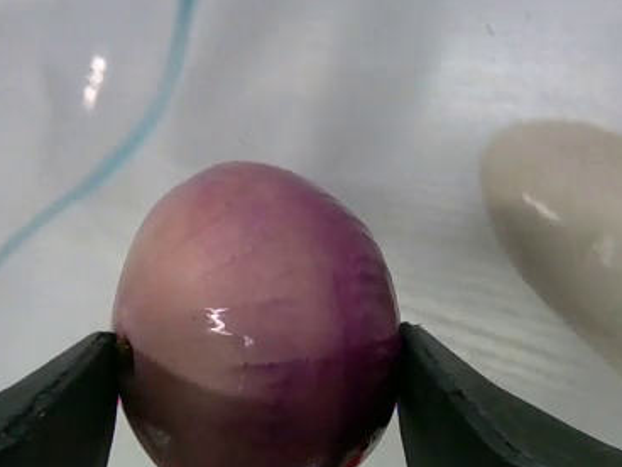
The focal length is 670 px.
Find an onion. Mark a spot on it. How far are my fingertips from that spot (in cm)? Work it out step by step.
Where the fingertips would meet: pixel (258, 345), depth ≈ 14.9 cm
Onion: pixel (257, 313), depth ≈ 11.7 cm
Ahead = object depth - fingertip depth = 11.7 - 14.9 = -3.2 cm
Right of the fingertips ≈ 0.1 cm
Down from the fingertips ≈ -1.0 cm
Distance = √(ahead² + right² + down²) = √((-3.2)² + 0.1² + (-1.0)²) = 3.4 cm
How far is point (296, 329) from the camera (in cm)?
11.7
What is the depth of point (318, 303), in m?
0.118
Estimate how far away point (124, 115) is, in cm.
33.9
